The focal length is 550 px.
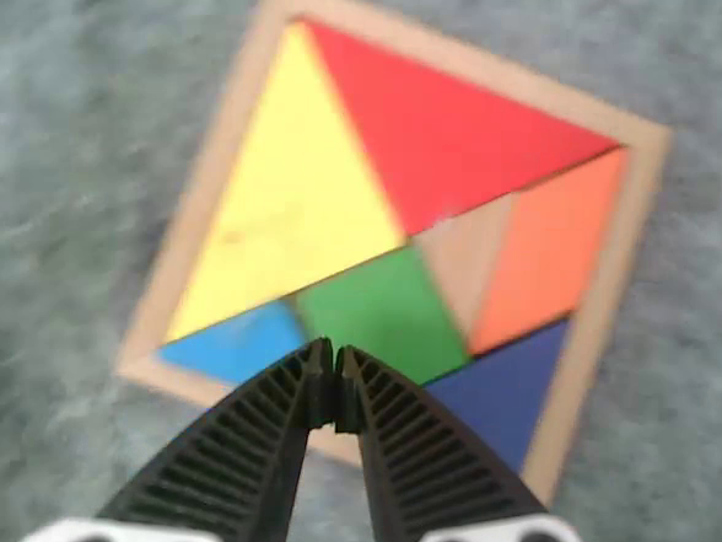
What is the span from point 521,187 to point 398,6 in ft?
0.218

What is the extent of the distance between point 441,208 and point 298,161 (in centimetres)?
4.3

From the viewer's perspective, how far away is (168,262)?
15.4 cm

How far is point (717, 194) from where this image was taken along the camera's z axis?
166mm

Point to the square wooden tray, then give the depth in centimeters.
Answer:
[619, 231], 16.0 centimeters

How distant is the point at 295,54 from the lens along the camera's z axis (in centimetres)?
16.1

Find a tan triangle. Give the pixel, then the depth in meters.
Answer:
(467, 263), 0.158 meters

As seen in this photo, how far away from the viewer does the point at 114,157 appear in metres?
0.163

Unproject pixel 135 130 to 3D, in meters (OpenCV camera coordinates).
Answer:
(-0.066, -0.041, 0.164)

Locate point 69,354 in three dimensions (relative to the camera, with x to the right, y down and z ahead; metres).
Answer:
(-0.081, 0.023, 0.157)

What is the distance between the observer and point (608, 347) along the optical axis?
0.528 feet

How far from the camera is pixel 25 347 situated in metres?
0.157

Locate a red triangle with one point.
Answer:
(442, 130)

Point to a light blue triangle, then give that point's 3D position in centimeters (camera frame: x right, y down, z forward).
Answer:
[235,343], at (-3.5, 2.0, 15.3)

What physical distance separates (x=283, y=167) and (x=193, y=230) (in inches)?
1.20

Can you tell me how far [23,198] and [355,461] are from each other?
120mm

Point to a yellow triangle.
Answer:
[284,214]

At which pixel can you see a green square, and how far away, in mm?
(383, 314), 154 mm

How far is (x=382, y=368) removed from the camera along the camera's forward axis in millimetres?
116

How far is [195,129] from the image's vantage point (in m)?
0.165
